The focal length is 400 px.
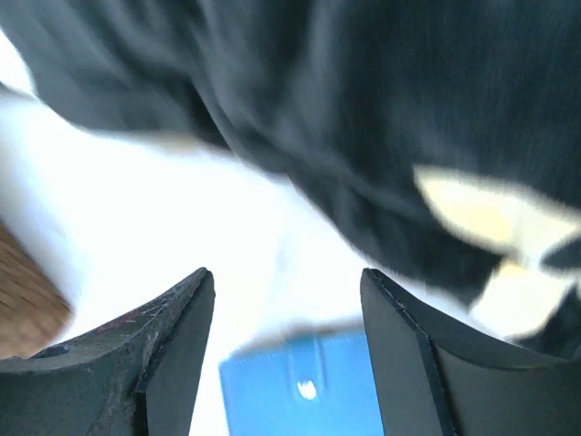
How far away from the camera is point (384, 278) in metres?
0.13

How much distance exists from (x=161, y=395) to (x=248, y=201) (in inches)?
7.90

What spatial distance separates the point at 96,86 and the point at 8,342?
14.4 centimetres

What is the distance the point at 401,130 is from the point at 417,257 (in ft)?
0.22

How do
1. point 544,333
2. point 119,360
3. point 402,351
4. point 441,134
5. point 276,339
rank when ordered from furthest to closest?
point 276,339 > point 544,333 > point 441,134 > point 402,351 > point 119,360

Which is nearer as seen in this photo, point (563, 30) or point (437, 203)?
point (563, 30)

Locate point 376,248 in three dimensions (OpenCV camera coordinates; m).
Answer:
(0.043, 0.015, 0.195)

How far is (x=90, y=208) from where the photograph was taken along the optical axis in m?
0.28

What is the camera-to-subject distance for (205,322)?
0.443ft

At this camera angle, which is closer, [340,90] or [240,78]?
[340,90]

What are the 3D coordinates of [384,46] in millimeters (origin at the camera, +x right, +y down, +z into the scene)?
(32, -58, 133)

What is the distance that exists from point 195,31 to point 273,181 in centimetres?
13.3

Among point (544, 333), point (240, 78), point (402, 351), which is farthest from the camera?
point (544, 333)

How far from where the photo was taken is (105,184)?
0.28 m

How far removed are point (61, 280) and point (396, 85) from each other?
25.1cm

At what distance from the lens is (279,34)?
0.14 metres

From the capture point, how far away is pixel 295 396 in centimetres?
23.9

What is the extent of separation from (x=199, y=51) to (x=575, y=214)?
0.17 m

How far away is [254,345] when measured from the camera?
0.26m

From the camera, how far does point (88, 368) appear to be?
6.1 cm

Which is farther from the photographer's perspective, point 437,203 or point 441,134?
point 437,203

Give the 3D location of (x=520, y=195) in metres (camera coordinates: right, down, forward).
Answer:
(0.090, -0.009, 0.152)

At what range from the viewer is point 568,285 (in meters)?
0.18
